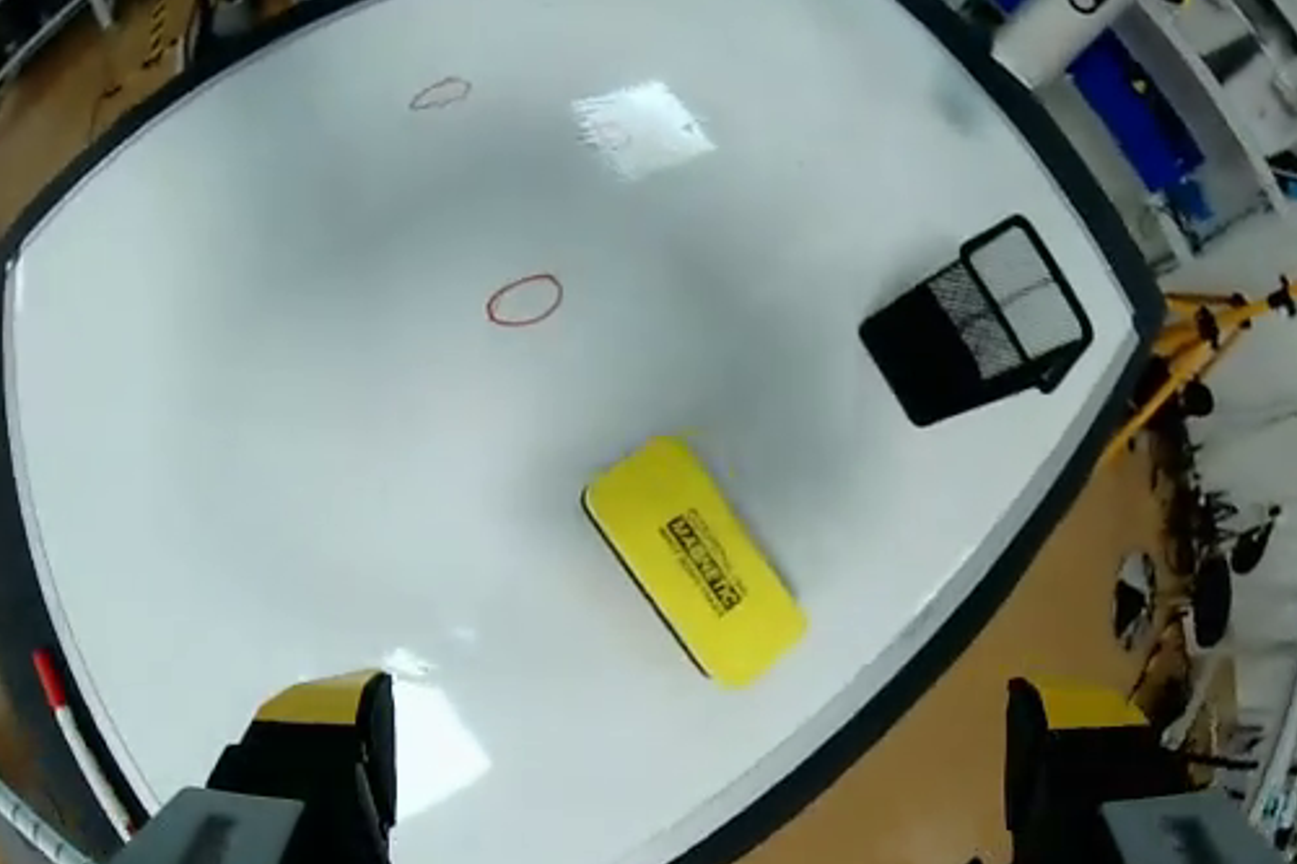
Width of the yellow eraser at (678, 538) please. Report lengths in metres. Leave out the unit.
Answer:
0.050
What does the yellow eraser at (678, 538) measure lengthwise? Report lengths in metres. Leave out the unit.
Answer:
0.109
